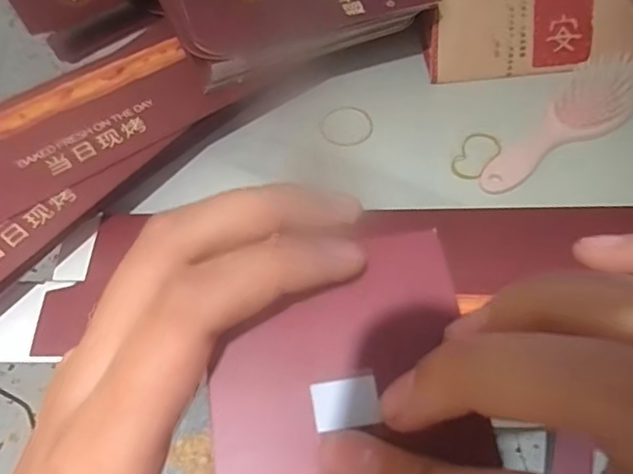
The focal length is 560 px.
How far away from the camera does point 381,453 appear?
0.108 metres

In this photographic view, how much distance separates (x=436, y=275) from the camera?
5.26 inches

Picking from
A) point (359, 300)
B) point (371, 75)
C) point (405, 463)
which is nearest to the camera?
point (405, 463)

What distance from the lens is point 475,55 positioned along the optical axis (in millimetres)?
500

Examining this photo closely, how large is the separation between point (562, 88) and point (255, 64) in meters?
0.265

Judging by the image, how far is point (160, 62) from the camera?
48.8 centimetres

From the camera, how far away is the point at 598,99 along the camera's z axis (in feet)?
1.534

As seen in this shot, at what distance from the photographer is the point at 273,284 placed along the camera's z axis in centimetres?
11.5

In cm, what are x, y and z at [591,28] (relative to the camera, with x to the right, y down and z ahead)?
(24.3, -18.4, 49.2)

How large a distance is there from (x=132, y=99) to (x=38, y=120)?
0.250 feet

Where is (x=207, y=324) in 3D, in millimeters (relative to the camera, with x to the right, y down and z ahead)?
(-22, 18, 111)

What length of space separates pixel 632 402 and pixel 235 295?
73mm

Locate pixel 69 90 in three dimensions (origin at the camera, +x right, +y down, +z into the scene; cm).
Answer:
(-20.6, -12.2, 46.3)

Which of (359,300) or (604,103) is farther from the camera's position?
(604,103)

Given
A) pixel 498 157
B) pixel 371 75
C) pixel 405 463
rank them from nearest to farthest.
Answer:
1. pixel 405 463
2. pixel 498 157
3. pixel 371 75

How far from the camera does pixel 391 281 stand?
5.21 inches

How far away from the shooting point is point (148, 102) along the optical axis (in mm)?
456

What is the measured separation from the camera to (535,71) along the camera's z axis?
0.501 metres

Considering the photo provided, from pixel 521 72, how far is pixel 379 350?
0.449 meters

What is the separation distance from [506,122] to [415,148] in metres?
0.082

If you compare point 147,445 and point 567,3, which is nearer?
point 147,445
